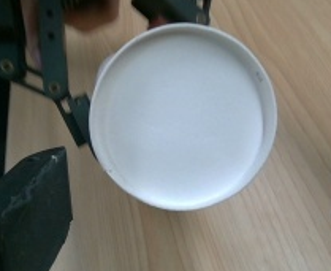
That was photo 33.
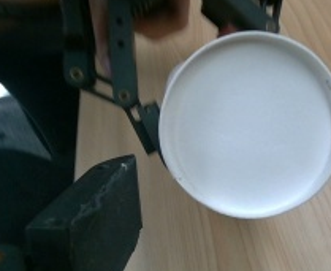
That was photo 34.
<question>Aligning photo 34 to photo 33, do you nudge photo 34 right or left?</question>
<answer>left</answer>
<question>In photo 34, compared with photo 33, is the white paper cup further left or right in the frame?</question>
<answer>right</answer>
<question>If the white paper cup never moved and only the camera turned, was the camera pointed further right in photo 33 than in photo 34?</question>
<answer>yes</answer>
